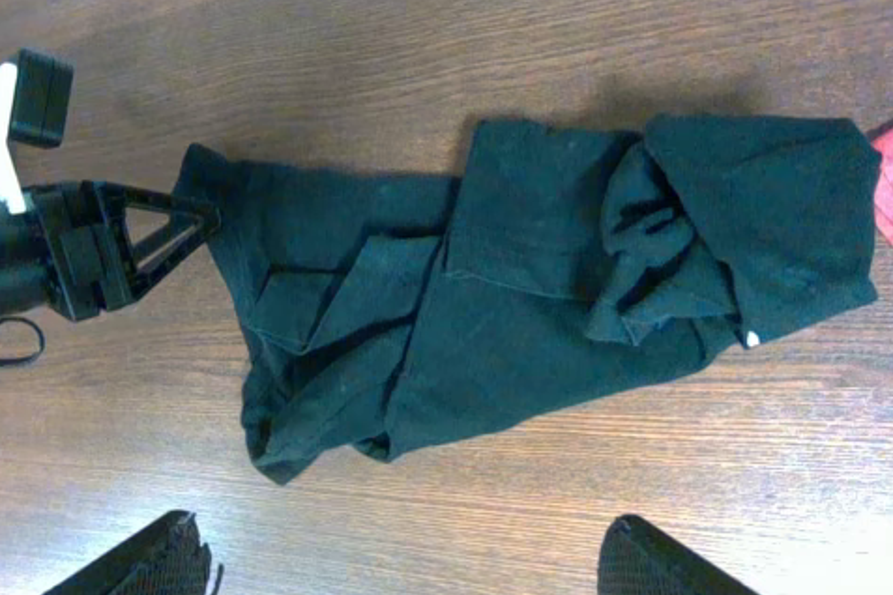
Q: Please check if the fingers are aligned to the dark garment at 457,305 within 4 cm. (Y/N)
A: N
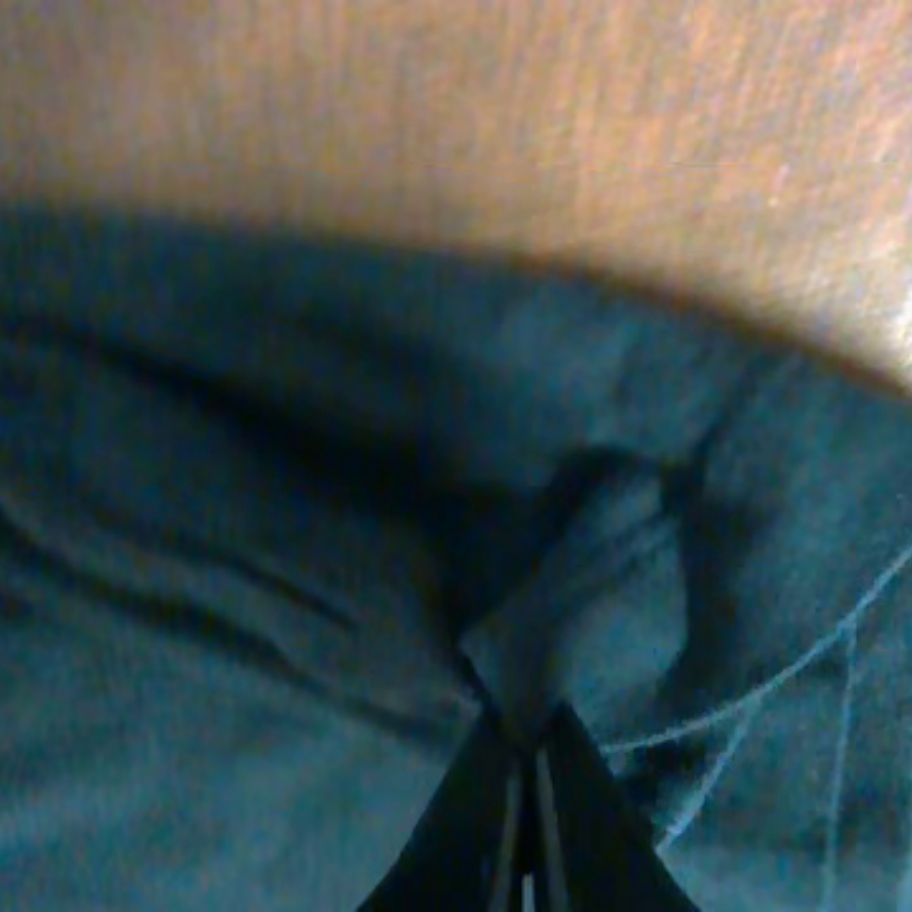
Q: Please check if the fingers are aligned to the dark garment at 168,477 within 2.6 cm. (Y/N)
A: N
